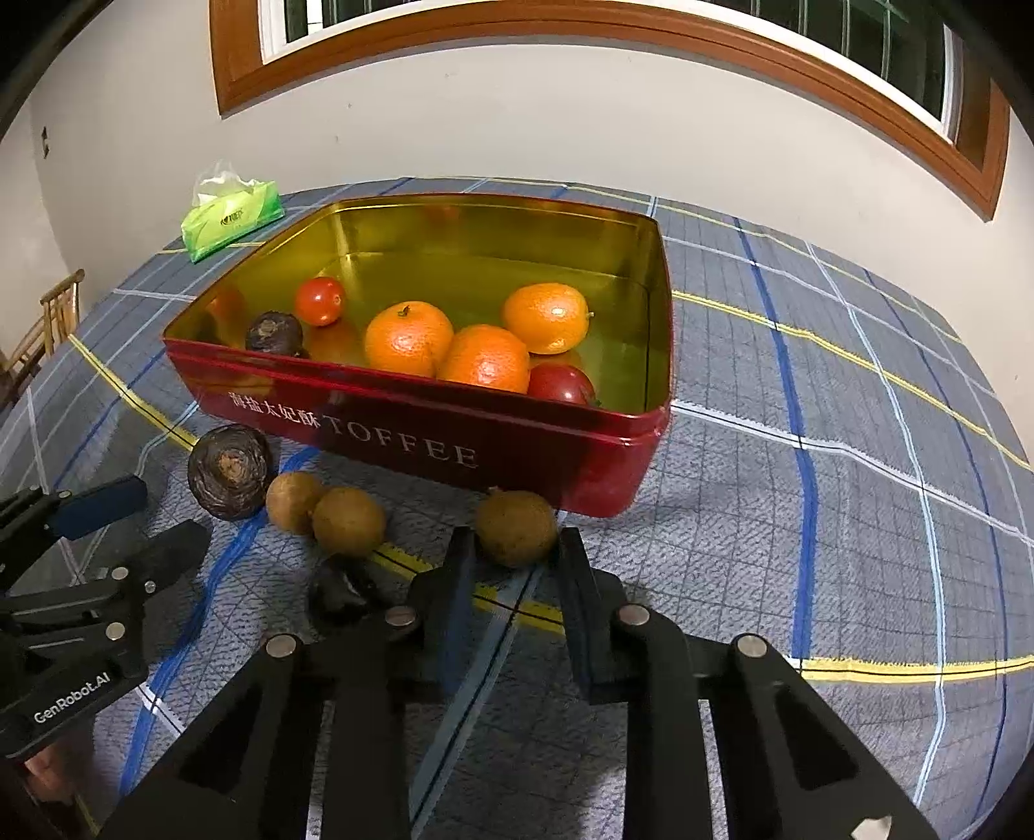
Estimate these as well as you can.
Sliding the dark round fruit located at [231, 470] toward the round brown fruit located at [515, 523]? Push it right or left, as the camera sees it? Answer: right
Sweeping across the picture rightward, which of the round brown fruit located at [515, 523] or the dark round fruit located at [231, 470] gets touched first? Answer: the dark round fruit
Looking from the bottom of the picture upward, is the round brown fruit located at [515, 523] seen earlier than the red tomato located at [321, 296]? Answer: yes
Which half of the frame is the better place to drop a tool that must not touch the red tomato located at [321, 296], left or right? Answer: right
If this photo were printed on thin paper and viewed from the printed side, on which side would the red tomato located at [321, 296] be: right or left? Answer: left
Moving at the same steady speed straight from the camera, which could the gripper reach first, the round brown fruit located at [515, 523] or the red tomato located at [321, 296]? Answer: the round brown fruit
